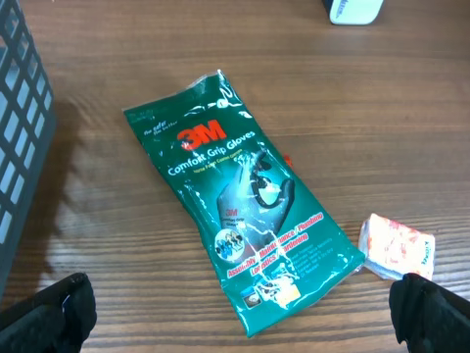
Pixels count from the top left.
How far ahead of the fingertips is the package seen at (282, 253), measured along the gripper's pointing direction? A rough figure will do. ~18 centimetres
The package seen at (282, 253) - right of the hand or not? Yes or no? yes
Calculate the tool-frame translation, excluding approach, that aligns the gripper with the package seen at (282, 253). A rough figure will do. 3 centimetres to the right, then 13 centimetres down
